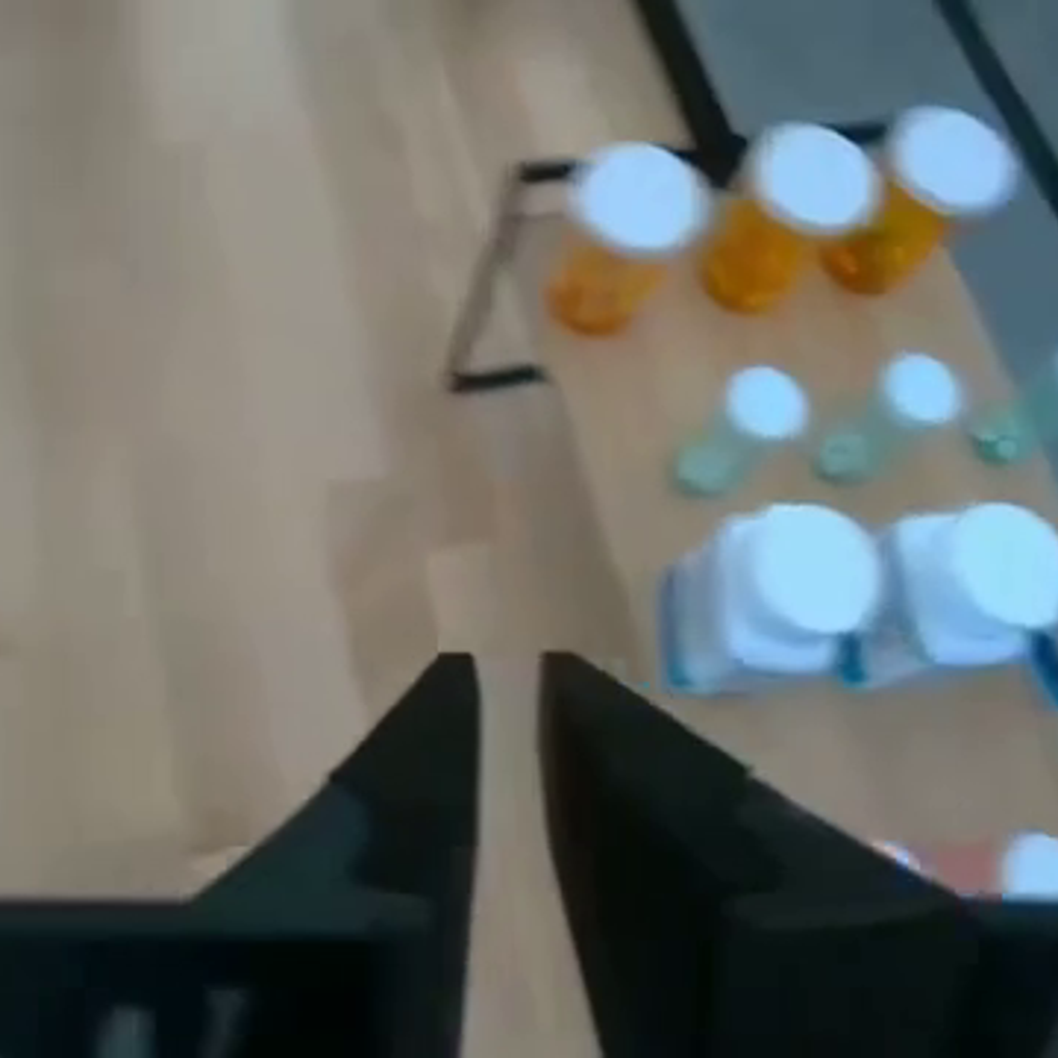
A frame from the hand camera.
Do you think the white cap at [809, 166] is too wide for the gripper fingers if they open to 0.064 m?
no

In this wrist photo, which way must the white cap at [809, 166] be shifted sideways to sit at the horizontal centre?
left

